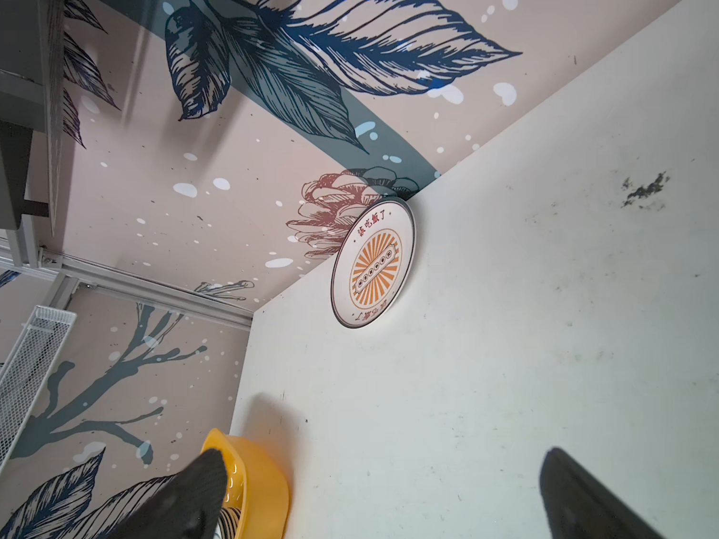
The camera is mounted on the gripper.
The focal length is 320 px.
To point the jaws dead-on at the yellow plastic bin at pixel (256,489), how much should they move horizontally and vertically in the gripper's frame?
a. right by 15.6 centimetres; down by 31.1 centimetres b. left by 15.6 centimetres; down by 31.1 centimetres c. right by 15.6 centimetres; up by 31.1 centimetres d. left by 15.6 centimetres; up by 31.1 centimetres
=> b. left by 15.6 centimetres; down by 31.1 centimetres
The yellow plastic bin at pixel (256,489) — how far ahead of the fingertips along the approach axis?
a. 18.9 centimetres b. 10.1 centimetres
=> a. 18.9 centimetres
